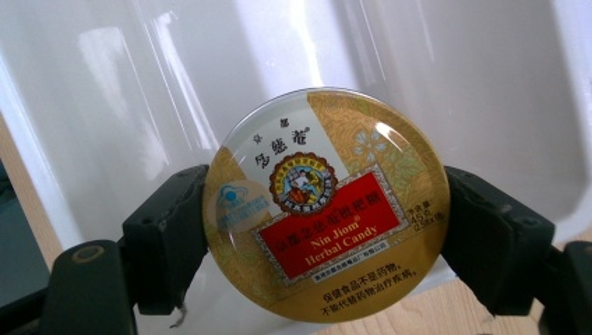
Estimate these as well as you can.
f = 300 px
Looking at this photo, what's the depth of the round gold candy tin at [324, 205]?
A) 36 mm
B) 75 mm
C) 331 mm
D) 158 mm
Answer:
B
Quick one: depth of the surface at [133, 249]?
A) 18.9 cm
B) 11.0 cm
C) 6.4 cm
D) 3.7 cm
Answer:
C
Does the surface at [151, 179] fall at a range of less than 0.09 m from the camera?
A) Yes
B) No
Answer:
B
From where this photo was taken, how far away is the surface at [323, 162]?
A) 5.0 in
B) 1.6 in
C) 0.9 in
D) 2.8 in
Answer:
D
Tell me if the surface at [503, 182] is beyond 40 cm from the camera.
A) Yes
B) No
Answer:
B
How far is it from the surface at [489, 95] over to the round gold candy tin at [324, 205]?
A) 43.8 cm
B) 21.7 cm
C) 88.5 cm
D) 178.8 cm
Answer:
B
